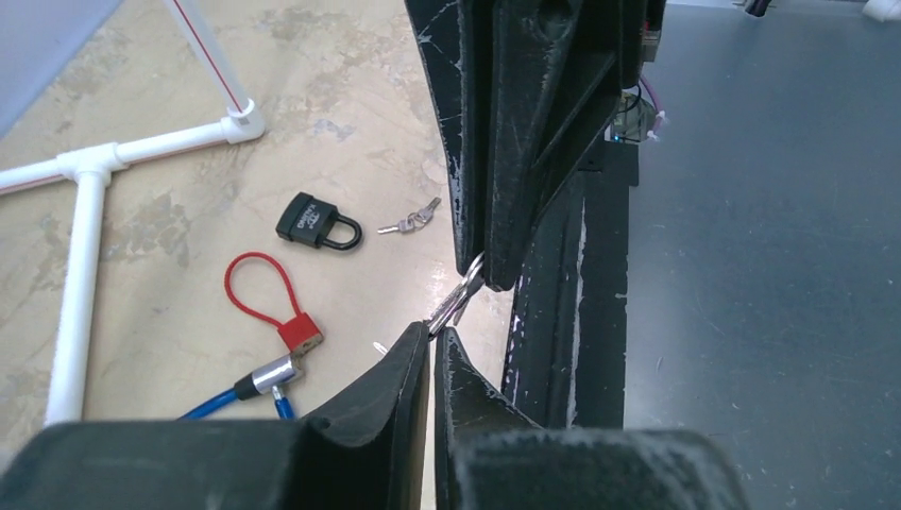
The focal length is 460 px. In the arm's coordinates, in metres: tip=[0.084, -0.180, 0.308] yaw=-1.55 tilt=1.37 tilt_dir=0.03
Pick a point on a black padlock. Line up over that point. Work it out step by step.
Black padlock: pixel (310, 215)
Spot straight below the gripper: (459, 454)
Error right in the picture ≈ -0.161 m
Error up in the picture ≈ 0.241 m
Picture right, in the arm's axes = (cos(yaw), sin(yaw)) = (cos(-1.55), sin(-1.55)) = (0.021, -1.000)
Picture up, in the arm's axes = (-sin(yaw), cos(yaw)) = (1.000, 0.021)
Move = error right × picture right + error up × picture up = -0.161 × (0.021, -1.000) + 0.241 × (1.000, 0.021) = (0.238, 0.166) m
Target = tip + move = (0.084, -0.180) + (0.238, 0.166) = (0.322, -0.014) m
Length of the move = √(0.238² + 0.166²) = 0.290 m
Lined up already (within 0.02 m)? 0.290 ≥ 0.02, so no
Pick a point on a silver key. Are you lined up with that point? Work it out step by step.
Silver key: pixel (405, 225)
Spot straight below the gripper: (459, 454)
Error right in the picture ≈ -0.060 m
Error up in the picture ≈ 0.241 m
Picture right, in the arm's axes = (cos(yaw), sin(yaw)) = (cos(-1.55), sin(-1.55)) = (0.021, -1.000)
Picture up, in the arm's axes = (-sin(yaw), cos(yaw)) = (1.000, 0.021)
Move = error right × picture right + error up × picture up = -0.060 × (0.021, -1.000) + 0.241 × (1.000, 0.021) = (0.240, 0.065) m
Target = tip + move = (0.084, -0.180) + (0.240, 0.065) = (0.324, -0.115) m
Length of the move = √(0.240² + 0.065²) = 0.249 m
Lined up (within 0.02 m)? 0.249 ≥ 0.02, so no
